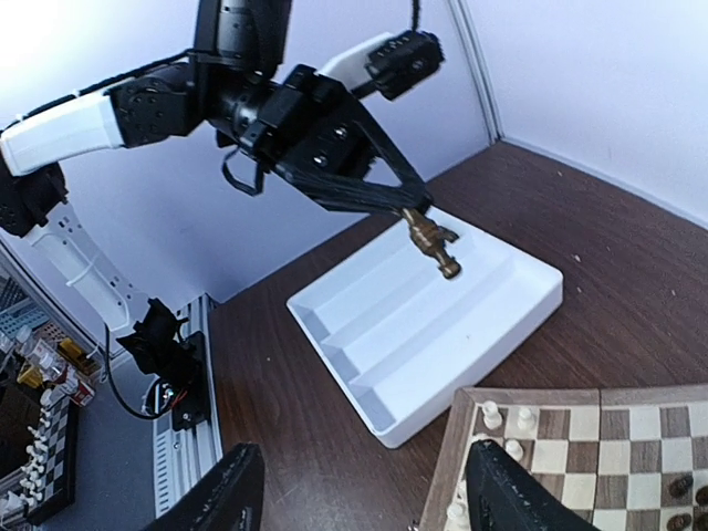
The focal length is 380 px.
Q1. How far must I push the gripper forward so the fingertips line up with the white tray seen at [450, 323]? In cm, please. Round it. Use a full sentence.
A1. Along the gripper's pointing direction, the white tray seen at [450, 323] lies ahead of the fingertips by 31 cm.

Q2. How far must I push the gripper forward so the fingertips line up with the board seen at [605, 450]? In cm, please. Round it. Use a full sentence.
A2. Along the gripper's pointing direction, the board seen at [605, 450] lies ahead of the fingertips by 10 cm.

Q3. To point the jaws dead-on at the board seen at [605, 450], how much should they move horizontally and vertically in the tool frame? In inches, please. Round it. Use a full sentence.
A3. The sideways and vertical offset from the gripper's axis to the board seen at [605, 450] is 8 in to the right and 6 in down.

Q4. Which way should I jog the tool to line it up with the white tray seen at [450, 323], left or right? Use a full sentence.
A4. The side of the gripper that the white tray seen at [450, 323] is on is the right.

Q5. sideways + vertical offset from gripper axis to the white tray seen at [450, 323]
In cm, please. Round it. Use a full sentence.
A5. To line the gripper up with the white tray seen at [450, 323] in its own frame, it should move 11 cm to the right and 16 cm down.

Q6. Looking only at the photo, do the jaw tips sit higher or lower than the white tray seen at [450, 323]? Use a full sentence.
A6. In the photo, the jaw tips appear lower than the white tray seen at [450, 323].

